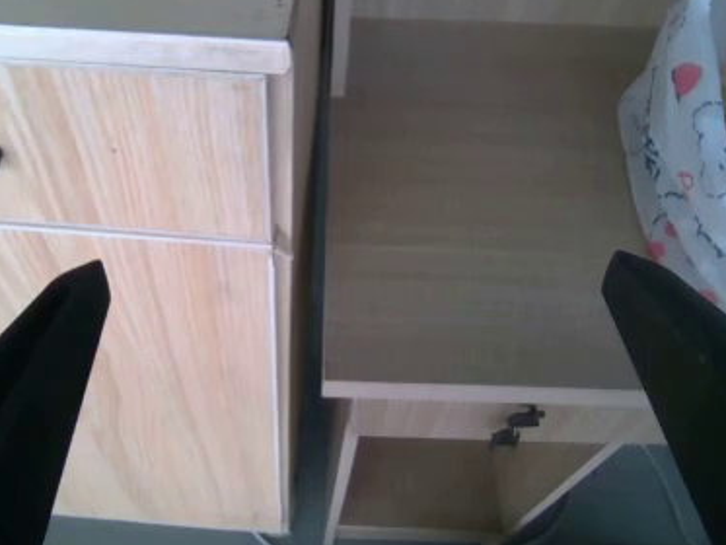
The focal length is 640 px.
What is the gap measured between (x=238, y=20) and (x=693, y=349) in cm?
26.3

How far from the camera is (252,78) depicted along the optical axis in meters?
0.31

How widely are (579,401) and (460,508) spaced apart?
1.898 ft

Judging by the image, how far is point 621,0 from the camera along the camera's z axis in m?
0.77

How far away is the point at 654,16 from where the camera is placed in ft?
2.60

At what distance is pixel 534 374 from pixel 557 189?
0.20 meters

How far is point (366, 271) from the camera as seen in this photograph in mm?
551

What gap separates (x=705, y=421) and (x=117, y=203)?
1.172ft

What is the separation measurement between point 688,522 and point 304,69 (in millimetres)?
1136

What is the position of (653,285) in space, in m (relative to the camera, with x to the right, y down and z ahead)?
(0.052, 0.003, 0.122)

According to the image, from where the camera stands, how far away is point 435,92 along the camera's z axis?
702mm

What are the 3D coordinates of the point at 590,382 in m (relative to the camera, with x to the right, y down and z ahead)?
(0.173, 0.085, 0.510)

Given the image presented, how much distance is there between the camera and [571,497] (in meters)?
1.18

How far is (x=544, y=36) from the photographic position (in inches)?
30.68

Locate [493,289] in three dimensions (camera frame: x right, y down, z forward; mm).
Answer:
(108, 15, 555)

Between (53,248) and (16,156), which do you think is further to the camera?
(53,248)

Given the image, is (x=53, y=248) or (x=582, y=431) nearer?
(x=53, y=248)

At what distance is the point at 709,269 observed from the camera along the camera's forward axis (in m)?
0.54

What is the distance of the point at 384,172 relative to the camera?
624mm

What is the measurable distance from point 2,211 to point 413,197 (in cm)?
35.0

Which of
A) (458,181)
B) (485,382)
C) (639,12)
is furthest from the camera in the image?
(639,12)

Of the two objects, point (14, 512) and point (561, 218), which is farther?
point (561, 218)

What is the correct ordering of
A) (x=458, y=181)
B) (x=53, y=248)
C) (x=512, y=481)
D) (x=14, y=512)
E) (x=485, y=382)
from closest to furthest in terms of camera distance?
(x=14, y=512)
(x=53, y=248)
(x=485, y=382)
(x=458, y=181)
(x=512, y=481)
